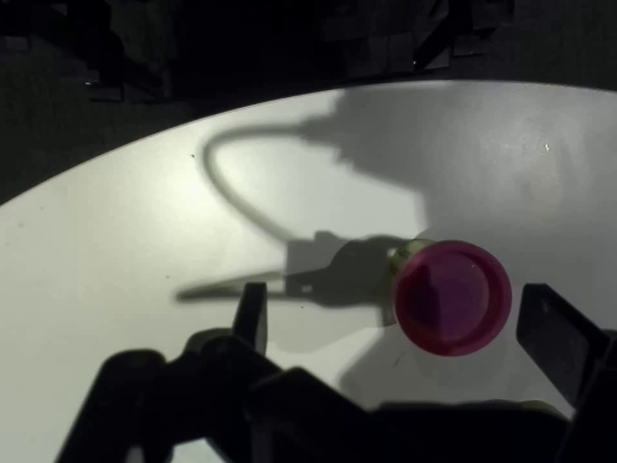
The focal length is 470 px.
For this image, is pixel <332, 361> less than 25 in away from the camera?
Yep.
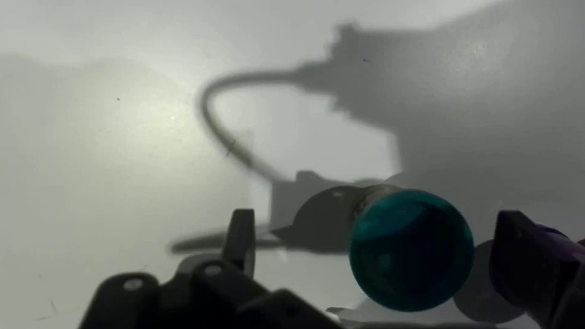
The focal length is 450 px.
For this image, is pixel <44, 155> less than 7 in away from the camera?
Nope.
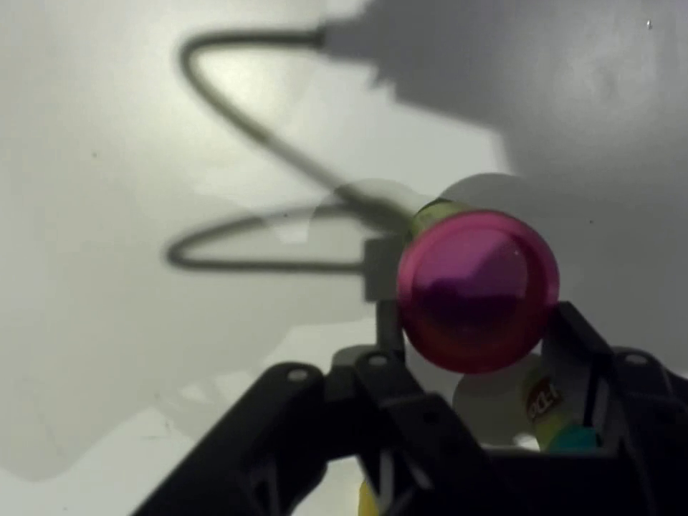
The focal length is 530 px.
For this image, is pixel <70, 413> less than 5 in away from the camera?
Nope.
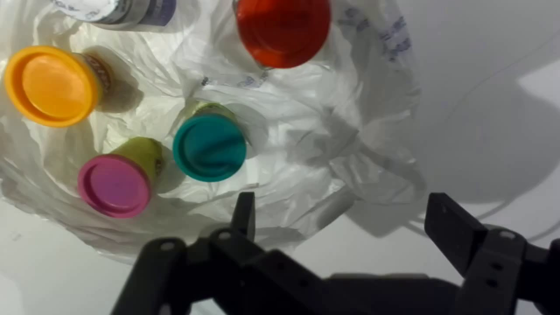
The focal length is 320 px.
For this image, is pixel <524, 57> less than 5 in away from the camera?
Nope.
